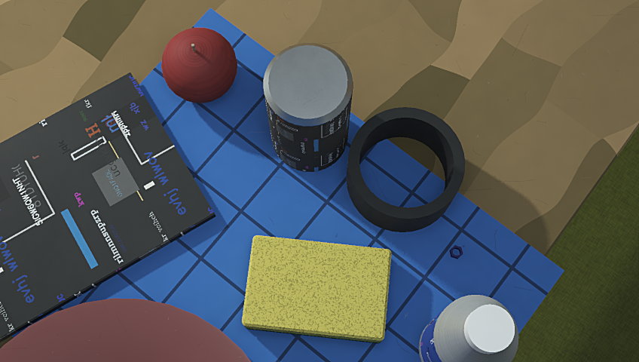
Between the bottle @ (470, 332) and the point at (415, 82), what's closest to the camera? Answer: the bottle @ (470, 332)
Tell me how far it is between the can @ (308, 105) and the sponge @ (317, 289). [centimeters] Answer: 15.2 cm
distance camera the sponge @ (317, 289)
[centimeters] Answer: 65.8 cm
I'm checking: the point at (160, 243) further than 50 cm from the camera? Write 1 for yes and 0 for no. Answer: 1
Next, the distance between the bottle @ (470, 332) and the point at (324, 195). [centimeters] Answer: 22.2 cm
